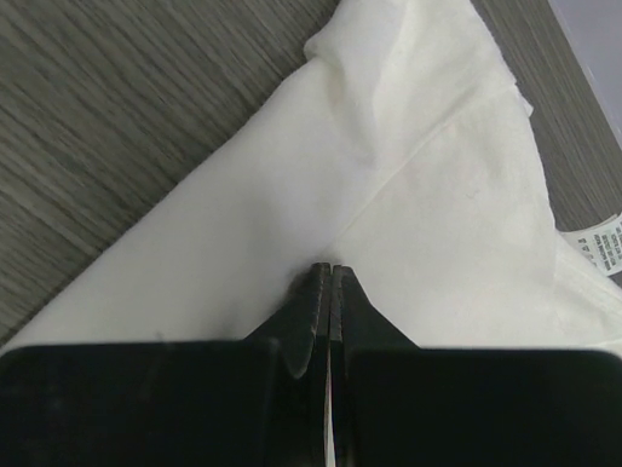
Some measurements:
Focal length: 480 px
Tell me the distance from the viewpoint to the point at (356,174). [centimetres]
approximately 15.5 centimetres

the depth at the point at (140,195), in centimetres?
approximately 12.9 centimetres

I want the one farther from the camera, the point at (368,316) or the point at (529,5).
the point at (529,5)

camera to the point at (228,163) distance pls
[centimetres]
approximately 13.7 centimetres

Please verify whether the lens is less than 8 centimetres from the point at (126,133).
no

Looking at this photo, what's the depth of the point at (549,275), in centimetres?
approximately 19.5 centimetres

